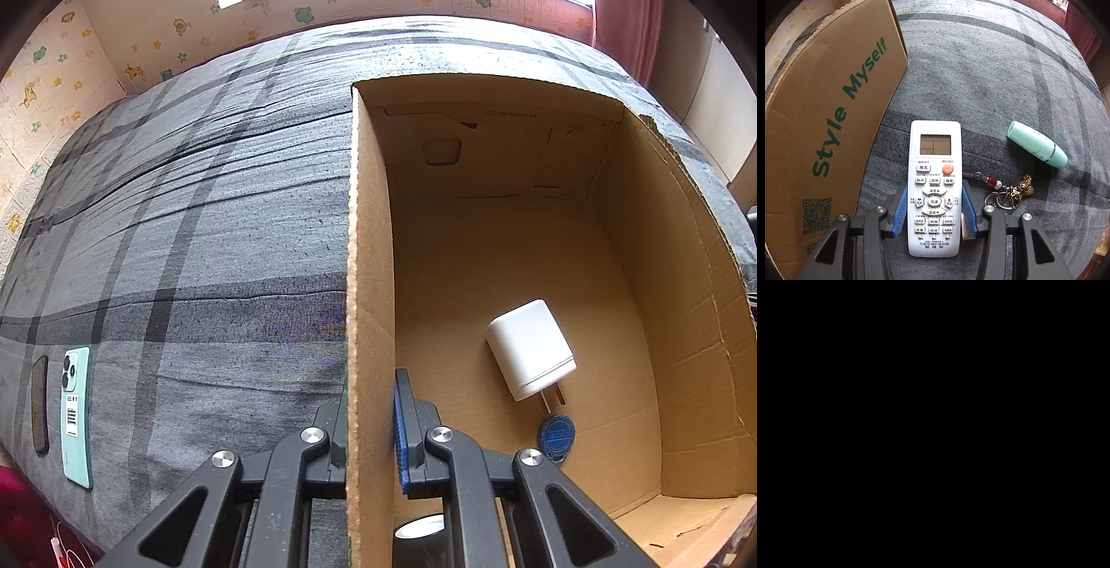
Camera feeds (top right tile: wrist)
i need the depth for the spot at (x=965, y=136)
Tell me briefly. -> Estimated at 129 mm.
Figure out whether the spot at (x=1016, y=68) or the white remote control at (x=935, y=185) is nearer the camera. Tell me briefly. -> That's the white remote control at (x=935, y=185).
the depth at the spot at (x=1034, y=93)? Tell me briefly. -> Maybe 134 mm.
How much distance separates the camera from the spot at (x=915, y=221)? Tell me briefly. -> 101 mm from the camera.
Looking at this photo, what's the depth of the spot at (x=874, y=117)? Tell me briefly. -> Roughly 121 mm.
I'd like the distance from the camera to the spot at (x=879, y=133). Tell me briefly. -> I'd estimate 134 mm.
